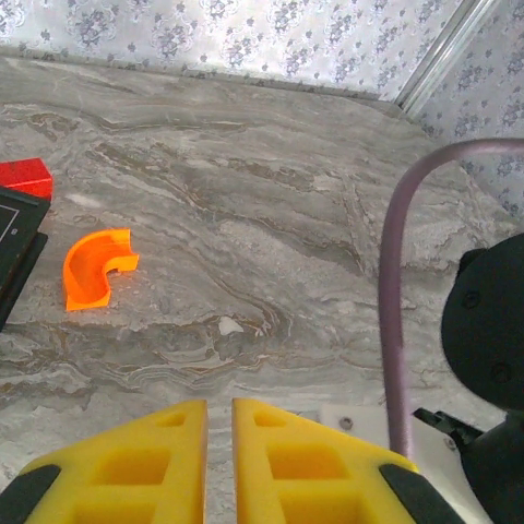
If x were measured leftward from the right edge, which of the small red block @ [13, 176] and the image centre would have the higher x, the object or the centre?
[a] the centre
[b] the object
[b]
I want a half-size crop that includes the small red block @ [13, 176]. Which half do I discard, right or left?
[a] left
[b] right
[b]
